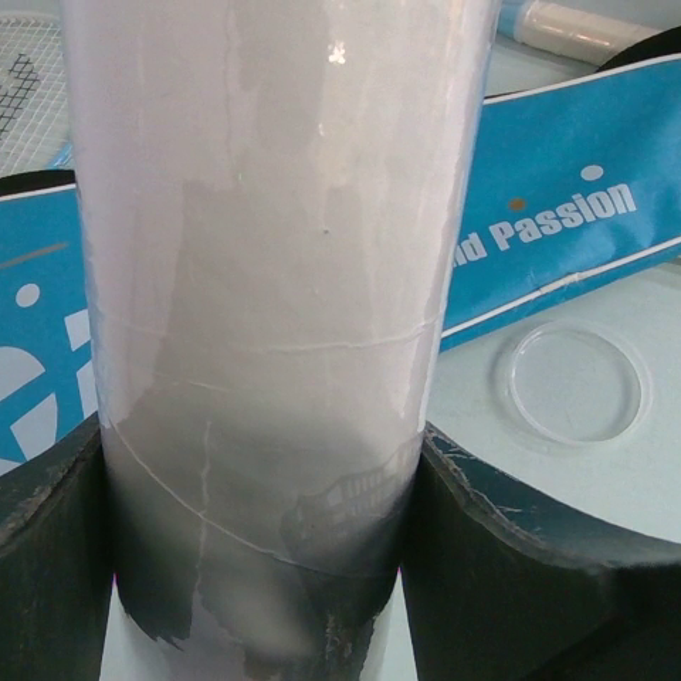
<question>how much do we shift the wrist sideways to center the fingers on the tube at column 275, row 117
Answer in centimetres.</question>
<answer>0.3 centimetres right</answer>
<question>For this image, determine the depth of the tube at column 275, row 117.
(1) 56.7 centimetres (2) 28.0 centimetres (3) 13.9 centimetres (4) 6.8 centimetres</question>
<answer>4</answer>
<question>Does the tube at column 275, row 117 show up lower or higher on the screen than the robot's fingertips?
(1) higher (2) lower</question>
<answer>1</answer>
